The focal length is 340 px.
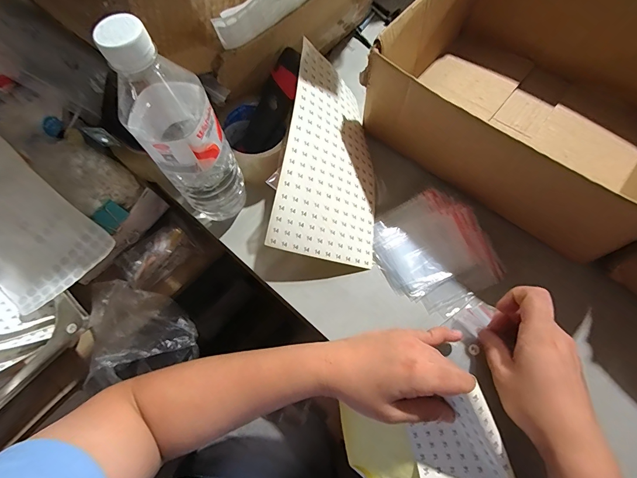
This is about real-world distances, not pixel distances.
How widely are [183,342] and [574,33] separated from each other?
0.635 meters

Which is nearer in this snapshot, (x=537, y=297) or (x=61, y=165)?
(x=537, y=297)

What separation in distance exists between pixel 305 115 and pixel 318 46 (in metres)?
0.165

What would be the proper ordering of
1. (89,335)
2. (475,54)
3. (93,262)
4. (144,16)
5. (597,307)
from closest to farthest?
(144,16), (597,307), (93,262), (89,335), (475,54)

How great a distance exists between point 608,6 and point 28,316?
75.9cm

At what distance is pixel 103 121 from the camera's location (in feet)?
1.363

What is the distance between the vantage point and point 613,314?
1.165 feet

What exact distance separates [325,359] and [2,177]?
0.427 m

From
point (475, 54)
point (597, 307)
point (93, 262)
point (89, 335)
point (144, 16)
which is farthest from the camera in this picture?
point (475, 54)

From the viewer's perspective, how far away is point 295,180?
353mm

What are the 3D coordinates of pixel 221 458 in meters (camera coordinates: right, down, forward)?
(-0.127, 0.288, 0.450)

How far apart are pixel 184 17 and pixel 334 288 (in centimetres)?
29.0

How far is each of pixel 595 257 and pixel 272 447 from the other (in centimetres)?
44.0

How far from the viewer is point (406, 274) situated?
0.374 metres

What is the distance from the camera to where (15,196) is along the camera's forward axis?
1.298 feet

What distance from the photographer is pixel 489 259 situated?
37.3cm

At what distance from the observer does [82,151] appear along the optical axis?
0.410 metres

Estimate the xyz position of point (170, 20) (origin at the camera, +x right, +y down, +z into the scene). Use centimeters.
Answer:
(-12.4, -18.4, 28.8)

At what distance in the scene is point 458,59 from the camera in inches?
19.22

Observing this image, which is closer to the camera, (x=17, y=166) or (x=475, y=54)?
(x=17, y=166)

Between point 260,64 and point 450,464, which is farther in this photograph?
point 260,64

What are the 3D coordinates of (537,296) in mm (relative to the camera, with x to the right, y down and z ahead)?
(183, 48, 287)

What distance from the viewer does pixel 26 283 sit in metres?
0.395
